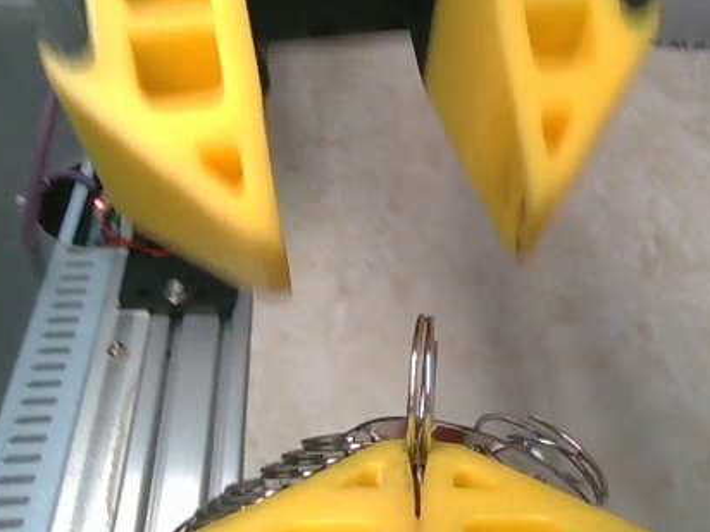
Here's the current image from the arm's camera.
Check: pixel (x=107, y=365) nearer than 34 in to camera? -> Yes
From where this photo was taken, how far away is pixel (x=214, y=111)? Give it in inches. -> Pixel (x=214, y=111) sits about 3.4 in away.
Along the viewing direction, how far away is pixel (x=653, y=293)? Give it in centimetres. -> I'd say 47.2 cm.
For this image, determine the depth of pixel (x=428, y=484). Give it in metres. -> Approximately 0.078 m.
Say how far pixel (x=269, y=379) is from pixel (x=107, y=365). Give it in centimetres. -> Around 9.3 cm, point to point.
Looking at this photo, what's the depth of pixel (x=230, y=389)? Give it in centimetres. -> Pixel (x=230, y=389) sits about 40.5 cm away.
